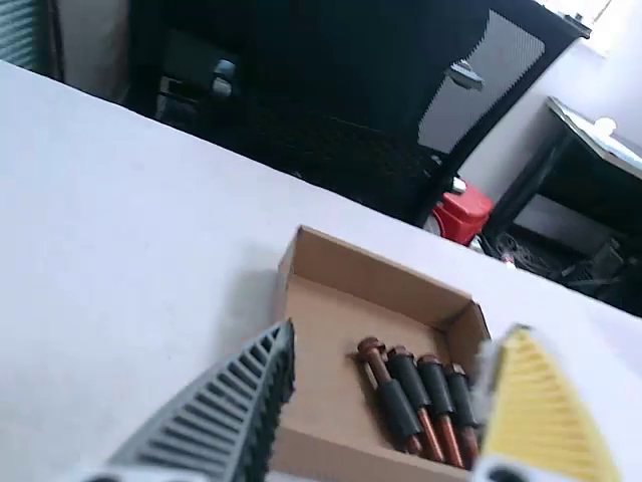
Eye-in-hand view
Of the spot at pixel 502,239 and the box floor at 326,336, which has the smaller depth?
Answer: The box floor at 326,336.
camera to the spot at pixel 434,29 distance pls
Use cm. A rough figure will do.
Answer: 67 cm.
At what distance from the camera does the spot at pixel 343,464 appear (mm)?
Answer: 227 mm.
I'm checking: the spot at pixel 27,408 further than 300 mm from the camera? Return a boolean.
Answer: False
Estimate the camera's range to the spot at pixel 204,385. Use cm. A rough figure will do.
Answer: 10 cm.
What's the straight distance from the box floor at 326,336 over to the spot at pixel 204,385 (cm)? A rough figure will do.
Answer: 22 cm.
